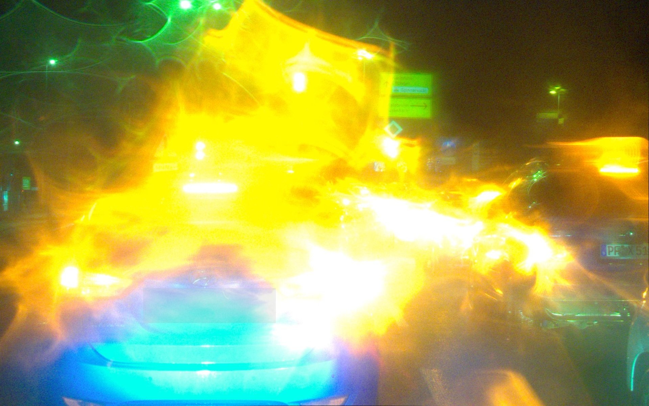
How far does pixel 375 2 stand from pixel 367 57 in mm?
2327

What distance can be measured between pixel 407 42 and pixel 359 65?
7.46 feet

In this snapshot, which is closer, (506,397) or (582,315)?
(506,397)

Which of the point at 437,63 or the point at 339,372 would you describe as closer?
the point at 339,372

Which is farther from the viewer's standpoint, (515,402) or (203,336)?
(515,402)

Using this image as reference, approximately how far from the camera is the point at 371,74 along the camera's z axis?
49.8 meters

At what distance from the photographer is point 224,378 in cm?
555

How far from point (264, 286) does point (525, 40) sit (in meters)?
44.9

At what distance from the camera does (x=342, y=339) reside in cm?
564

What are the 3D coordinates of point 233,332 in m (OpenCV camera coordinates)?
(-0.43, 0.64, 5.63)

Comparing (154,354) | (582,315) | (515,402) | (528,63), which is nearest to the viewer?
(154,354)

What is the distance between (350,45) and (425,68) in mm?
3375

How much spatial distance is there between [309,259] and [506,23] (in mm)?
44816

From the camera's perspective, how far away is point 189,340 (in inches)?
220

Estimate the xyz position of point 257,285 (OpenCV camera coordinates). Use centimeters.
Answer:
(-32, 42, 565)

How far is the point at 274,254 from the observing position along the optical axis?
18.4 ft

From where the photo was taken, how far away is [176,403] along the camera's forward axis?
5524mm

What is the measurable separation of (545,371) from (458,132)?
121 ft

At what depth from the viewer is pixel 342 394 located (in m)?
5.63

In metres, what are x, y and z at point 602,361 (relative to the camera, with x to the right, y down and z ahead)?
(2.34, 1.35, 9.71)

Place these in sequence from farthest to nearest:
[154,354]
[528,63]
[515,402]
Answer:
[528,63] > [515,402] > [154,354]

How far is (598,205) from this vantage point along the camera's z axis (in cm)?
975

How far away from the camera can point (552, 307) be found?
9.73m
